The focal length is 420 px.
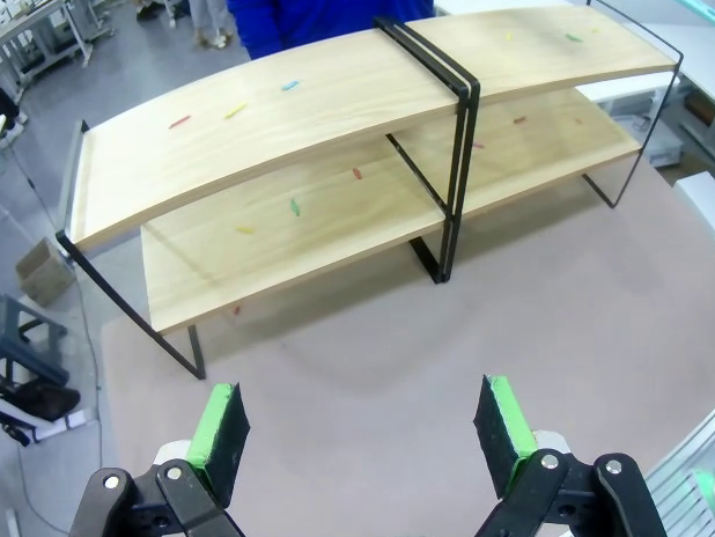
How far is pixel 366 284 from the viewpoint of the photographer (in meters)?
0.677

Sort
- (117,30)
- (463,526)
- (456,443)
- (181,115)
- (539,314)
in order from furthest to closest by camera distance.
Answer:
(117,30) → (539,314) → (456,443) → (463,526) → (181,115)

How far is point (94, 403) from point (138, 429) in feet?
3.737

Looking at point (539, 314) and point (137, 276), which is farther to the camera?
point (137, 276)

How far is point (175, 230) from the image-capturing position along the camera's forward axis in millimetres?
567

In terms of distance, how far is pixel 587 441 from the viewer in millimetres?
509

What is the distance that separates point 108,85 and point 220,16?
111.2 cm

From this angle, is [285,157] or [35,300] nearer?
[285,157]

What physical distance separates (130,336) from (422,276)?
1.688 ft

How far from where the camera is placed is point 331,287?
67.8cm

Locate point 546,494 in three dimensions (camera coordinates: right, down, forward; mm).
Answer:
(43, 51, 79)

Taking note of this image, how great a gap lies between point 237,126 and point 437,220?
0.916 feet

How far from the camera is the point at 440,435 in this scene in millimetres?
541

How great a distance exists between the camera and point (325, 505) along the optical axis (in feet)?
1.641

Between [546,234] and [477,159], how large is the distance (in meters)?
0.222

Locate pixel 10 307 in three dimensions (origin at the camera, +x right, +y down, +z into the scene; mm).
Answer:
(-1424, 150, 1303)

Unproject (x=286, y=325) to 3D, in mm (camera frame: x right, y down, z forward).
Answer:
(-112, 90, 649)

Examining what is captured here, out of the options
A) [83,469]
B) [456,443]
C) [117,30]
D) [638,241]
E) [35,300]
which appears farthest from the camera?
[117,30]

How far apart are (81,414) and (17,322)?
468 mm

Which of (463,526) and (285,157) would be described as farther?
(463,526)

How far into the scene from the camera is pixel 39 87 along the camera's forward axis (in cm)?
324.7

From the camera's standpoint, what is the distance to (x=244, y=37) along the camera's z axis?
0.790 metres

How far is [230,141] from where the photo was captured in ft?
1.225
